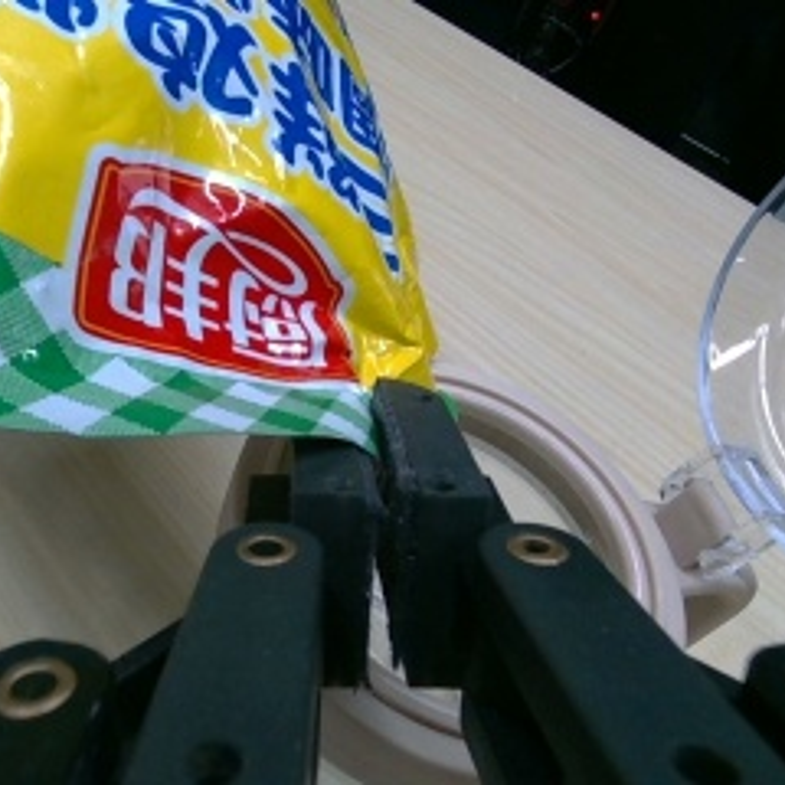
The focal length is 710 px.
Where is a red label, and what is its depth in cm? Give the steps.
Pixel: (207, 286)
Edges: (204, 366), (239, 192)
Size in the image = sqrt((239 - 204)**2 + (366 - 192)**2) = 177 px
Real size ~ 2.3 cm
Distance = focal length * real size / size in the image = 710 * 2.3 / 177 = 9.2 cm
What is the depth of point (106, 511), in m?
0.21
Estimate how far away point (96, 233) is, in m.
0.08
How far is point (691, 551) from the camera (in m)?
0.13
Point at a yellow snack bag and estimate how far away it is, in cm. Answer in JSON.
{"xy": [37, 210], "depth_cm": 7.7}
